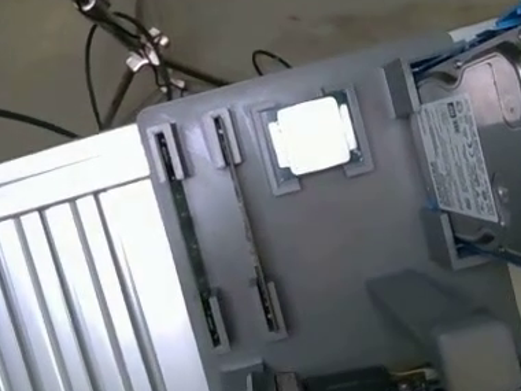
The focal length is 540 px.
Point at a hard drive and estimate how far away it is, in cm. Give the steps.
Pixel: (484, 133)
Edges: (465, 53), (518, 264)
Apparent size = √((518 − 465)² + (264 − 53)²) = 218 px
Physical size ≈ 9.9 cm
Depth = focal length × physical size / apparent size = 540 × 9.9 / 218 = 24.5 cm
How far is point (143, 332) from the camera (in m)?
0.363
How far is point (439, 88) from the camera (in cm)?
27.7
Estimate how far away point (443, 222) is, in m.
0.308
